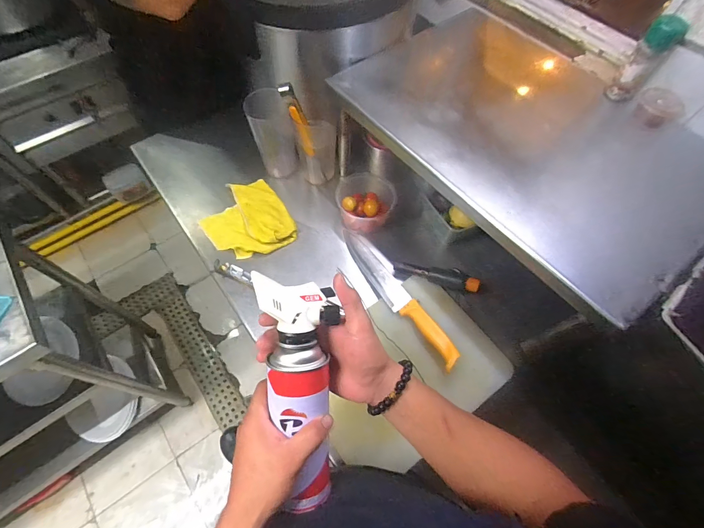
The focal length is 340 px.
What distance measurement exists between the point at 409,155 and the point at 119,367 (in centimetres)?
123.8

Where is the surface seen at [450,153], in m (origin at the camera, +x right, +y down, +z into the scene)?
(0.145, -0.165, 0.523)

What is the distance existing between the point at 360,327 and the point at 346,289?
41 millimetres

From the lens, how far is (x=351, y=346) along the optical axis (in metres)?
0.352

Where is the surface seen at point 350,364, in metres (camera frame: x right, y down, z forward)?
(-0.002, 0.105, 0.359)

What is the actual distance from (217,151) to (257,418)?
2.290 feet

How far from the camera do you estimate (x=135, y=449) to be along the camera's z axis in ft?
4.227

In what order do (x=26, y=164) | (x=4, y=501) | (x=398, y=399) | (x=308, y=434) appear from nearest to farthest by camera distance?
(x=308, y=434), (x=398, y=399), (x=4, y=501), (x=26, y=164)

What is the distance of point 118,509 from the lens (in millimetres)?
1209

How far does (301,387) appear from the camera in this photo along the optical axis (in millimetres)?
352

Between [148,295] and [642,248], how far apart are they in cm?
181.4

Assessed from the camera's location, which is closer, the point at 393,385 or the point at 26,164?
the point at 393,385

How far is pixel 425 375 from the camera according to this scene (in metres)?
0.565

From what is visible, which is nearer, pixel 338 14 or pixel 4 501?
pixel 338 14

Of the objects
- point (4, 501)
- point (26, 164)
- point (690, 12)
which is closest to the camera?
point (690, 12)

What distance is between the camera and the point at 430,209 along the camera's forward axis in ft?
2.346

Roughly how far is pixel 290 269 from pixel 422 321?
272 mm

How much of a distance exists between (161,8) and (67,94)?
3.667 feet

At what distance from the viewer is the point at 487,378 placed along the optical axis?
1.801 ft

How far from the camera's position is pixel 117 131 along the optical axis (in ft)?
4.718

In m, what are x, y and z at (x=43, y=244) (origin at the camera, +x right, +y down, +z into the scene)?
(-1.493, -0.093, 1.591)

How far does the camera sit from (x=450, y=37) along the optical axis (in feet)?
2.544

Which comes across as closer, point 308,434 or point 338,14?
point 308,434
